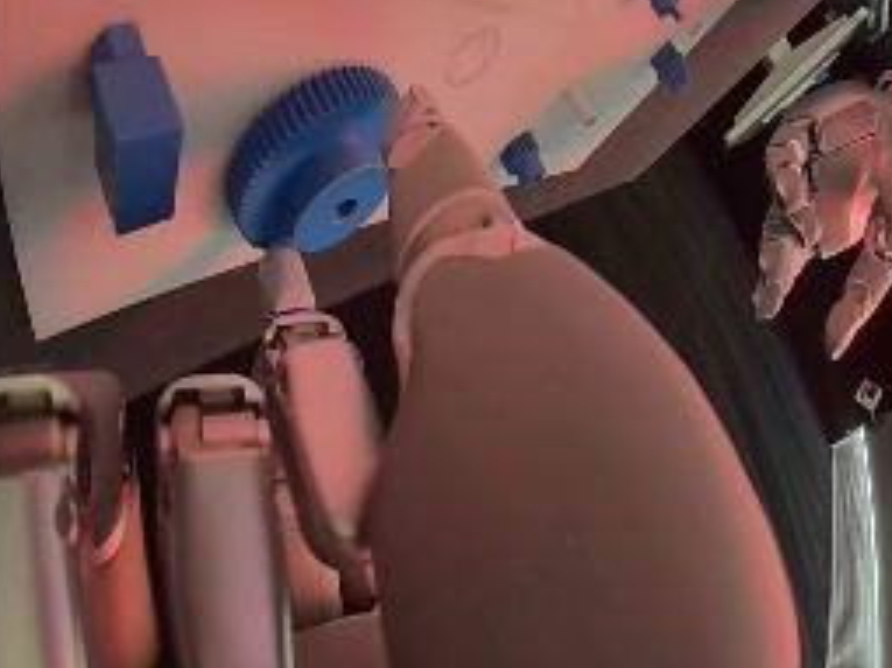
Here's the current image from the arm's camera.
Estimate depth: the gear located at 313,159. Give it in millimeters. about 124 millimeters
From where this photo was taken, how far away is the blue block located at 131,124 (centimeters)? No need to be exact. about 6 centimeters
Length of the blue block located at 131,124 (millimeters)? about 31 millimeters
